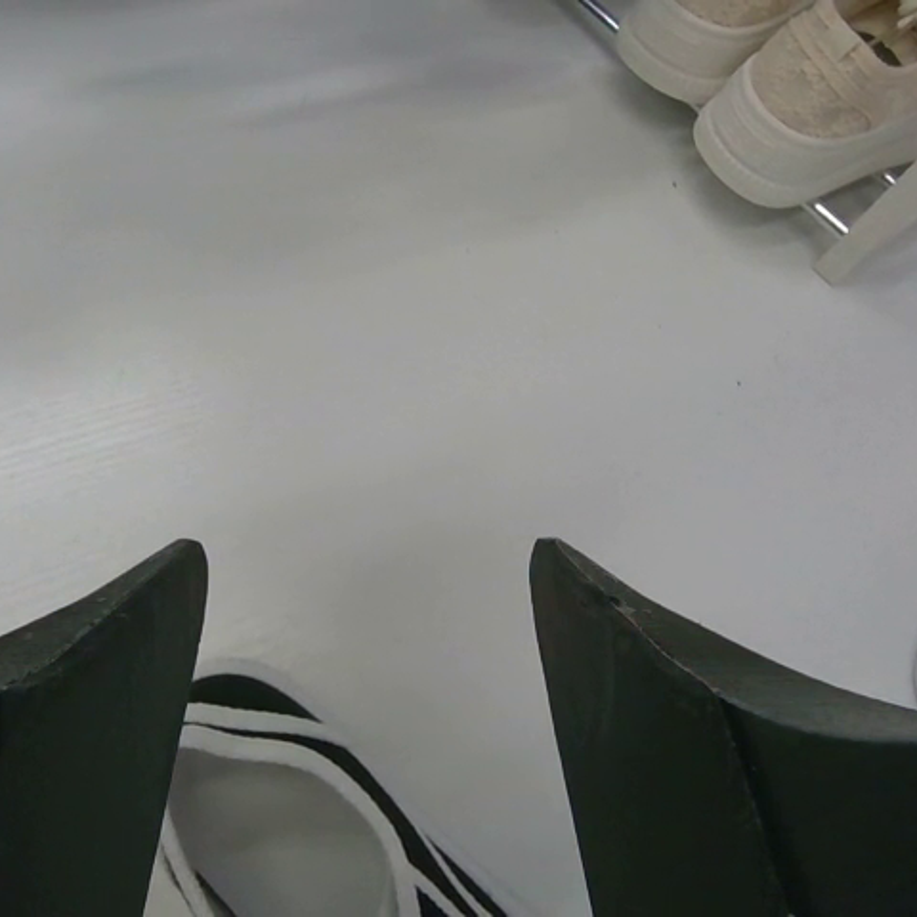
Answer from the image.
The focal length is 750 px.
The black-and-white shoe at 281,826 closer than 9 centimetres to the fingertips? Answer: No
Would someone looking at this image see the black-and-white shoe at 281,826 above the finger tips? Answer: No
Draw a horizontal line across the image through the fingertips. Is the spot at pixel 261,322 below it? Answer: No
